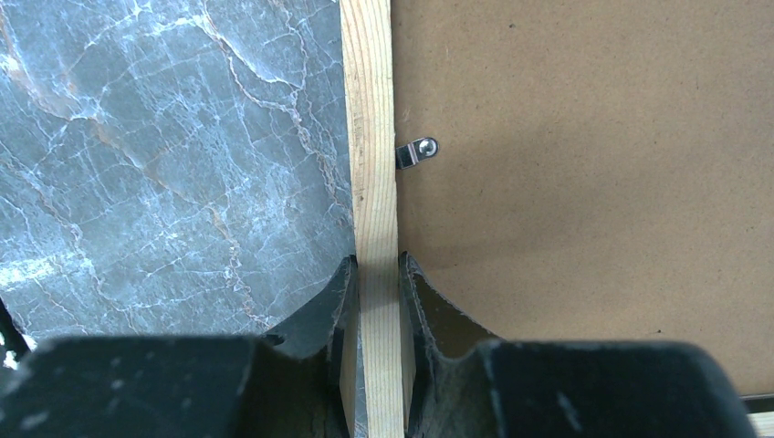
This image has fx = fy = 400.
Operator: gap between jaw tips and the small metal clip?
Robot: The gap from the gripper tips to the small metal clip is around 4.5 centimeters.
